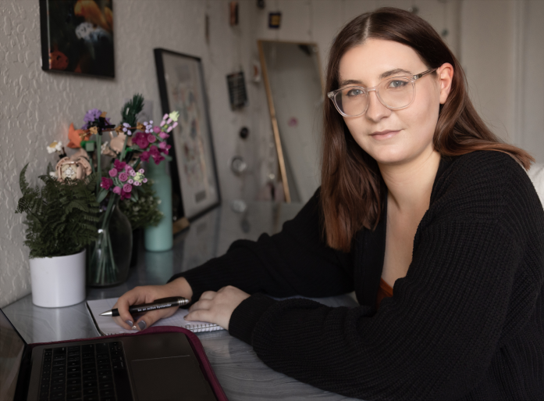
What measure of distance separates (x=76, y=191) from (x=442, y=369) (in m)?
0.81

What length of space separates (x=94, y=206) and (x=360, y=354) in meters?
0.68

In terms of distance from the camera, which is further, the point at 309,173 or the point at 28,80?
the point at 309,173

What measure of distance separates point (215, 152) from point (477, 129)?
1763mm

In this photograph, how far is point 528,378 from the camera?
31.6 inches

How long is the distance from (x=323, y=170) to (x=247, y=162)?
215 centimetres

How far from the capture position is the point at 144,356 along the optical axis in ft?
2.46

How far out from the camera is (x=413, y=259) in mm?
786

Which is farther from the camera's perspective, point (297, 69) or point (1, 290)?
point (297, 69)

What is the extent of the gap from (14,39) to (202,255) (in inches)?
31.4

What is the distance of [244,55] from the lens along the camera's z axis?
10.5 ft

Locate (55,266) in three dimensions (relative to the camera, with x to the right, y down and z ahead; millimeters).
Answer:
(-472, 144, 1028)

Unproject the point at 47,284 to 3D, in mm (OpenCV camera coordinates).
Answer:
(-494, 184, 1039)

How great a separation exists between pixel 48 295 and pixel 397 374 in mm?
762

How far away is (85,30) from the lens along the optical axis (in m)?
1.32

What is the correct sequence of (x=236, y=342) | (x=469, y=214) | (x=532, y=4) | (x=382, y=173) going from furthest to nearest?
(x=532, y=4)
(x=382, y=173)
(x=236, y=342)
(x=469, y=214)

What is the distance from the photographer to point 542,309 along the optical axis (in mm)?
847

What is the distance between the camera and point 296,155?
3.38m

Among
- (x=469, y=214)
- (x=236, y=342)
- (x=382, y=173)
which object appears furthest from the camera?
(x=382, y=173)

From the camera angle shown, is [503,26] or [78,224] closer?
[78,224]

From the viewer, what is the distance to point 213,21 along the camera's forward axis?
2571 mm

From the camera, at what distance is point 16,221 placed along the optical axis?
42.5 inches

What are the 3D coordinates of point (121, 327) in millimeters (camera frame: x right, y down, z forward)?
(-296, 249, 928)
